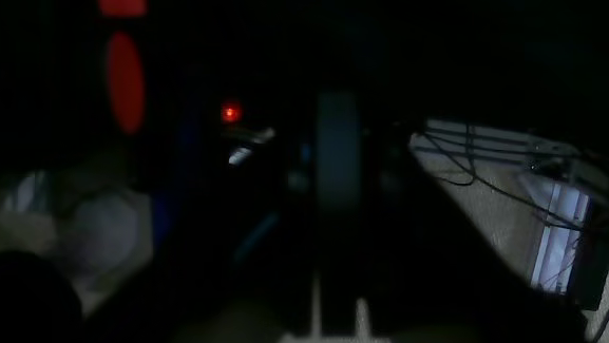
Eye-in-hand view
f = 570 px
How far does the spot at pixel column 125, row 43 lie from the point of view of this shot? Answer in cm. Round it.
~13 cm
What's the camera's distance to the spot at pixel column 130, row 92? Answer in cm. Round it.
~13 cm
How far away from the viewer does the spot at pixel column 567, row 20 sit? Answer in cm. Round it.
~15 cm
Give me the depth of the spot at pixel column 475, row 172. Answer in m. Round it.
~0.95 m
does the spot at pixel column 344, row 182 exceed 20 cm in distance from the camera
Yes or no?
no
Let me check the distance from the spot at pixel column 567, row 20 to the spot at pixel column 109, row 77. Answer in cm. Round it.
~11 cm
